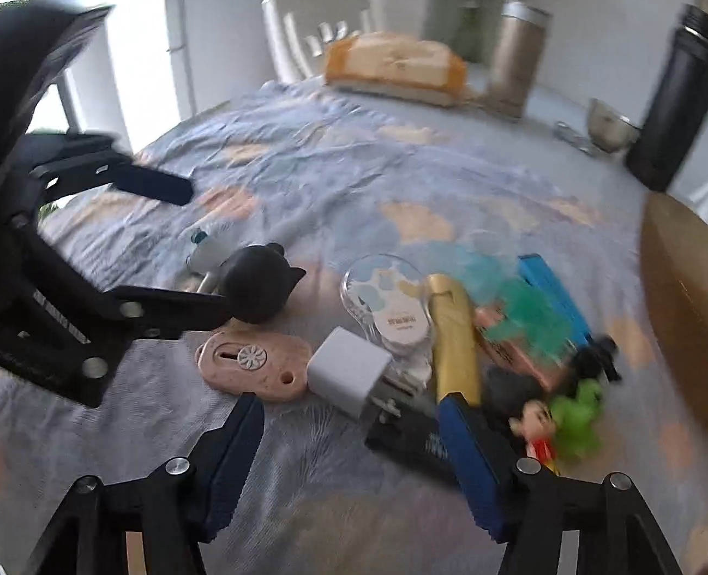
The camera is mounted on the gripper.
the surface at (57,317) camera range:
7cm
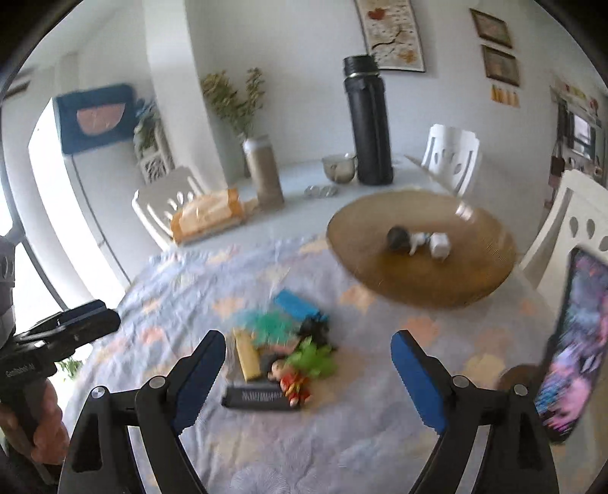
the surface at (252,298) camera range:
34cm
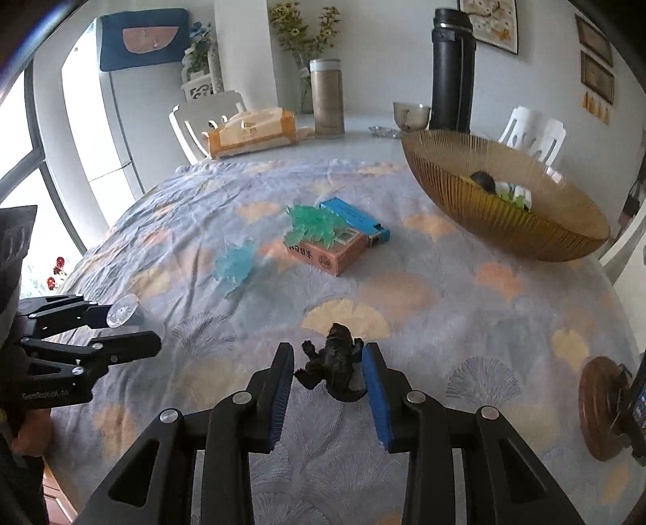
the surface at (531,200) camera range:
23cm
